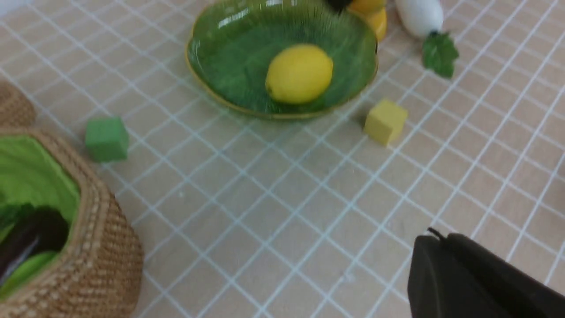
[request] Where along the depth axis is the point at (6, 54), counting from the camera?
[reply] Maybe 54.8 centimeters.
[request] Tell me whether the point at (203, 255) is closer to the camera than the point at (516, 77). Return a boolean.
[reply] True
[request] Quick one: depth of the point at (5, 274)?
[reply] The camera is 32.2 centimeters from the point at (5, 274).
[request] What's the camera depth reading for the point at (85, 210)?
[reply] The depth is 28.5 centimeters.
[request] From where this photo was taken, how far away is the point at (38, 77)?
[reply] About 52.5 centimeters.
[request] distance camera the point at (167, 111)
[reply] The camera is 50.1 centimeters from the point at (167, 111).
